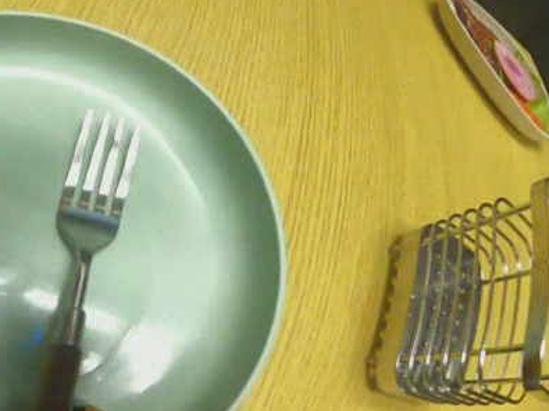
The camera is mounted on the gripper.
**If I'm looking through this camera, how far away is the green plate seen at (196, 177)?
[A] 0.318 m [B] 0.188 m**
[B]

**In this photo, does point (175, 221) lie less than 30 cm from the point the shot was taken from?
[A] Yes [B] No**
[A]

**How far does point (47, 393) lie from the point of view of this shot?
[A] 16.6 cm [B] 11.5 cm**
[B]

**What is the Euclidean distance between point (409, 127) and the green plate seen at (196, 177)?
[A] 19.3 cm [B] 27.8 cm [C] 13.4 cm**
[A]

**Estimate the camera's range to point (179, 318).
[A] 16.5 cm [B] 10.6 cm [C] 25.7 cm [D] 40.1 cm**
[A]

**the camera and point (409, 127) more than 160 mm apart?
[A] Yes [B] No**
[A]

